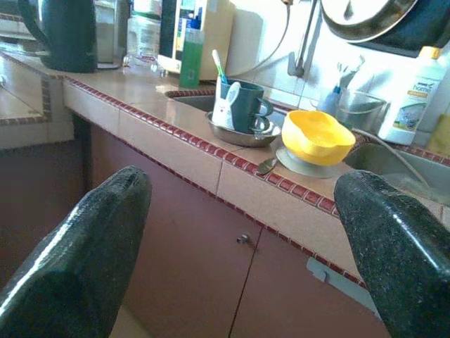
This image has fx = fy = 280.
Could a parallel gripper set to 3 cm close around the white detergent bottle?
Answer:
No.
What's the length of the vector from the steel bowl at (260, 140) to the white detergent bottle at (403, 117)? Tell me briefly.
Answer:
I get 42.7 cm.
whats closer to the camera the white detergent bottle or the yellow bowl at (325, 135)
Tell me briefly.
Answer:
The yellow bowl.
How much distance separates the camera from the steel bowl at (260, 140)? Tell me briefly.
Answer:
That's 45.7 cm.
